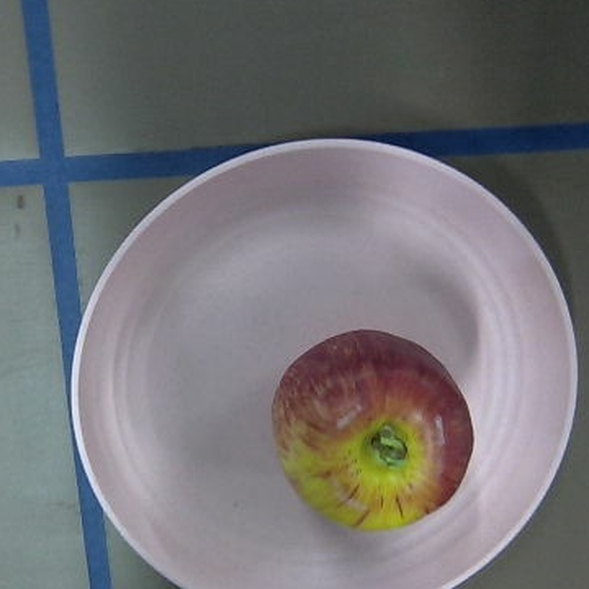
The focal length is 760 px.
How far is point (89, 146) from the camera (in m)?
0.298
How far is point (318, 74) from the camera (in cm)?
29.0
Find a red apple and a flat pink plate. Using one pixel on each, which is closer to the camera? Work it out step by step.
Red apple: at (375, 431), depth: about 25.6 cm
Flat pink plate: at (174, 367), depth: about 31.7 cm
Compare the depths: 25.6 < 31.7
Closer: red apple
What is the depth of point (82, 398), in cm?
30.1
